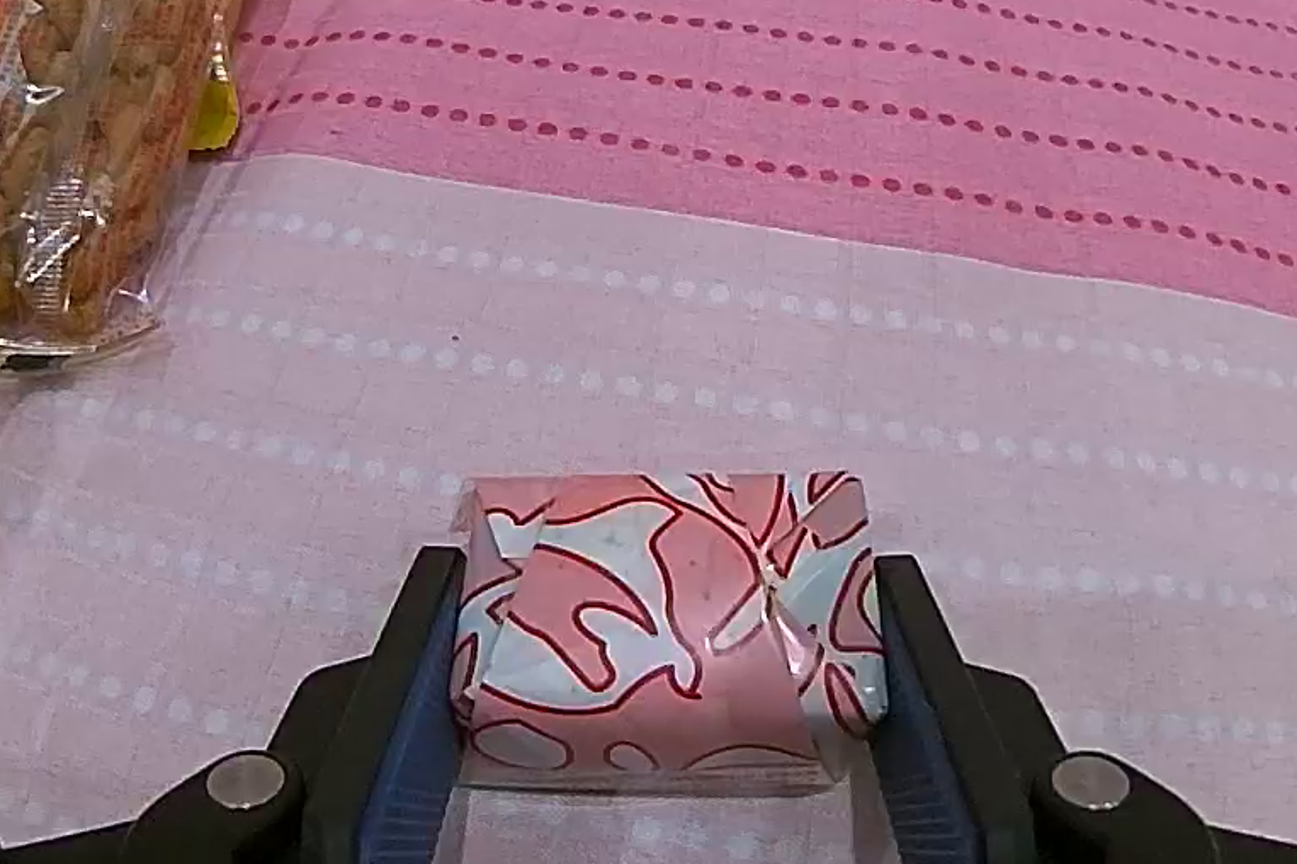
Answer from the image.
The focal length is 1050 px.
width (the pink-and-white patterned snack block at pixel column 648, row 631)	4.3cm
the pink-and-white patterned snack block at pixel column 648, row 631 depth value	10.0cm
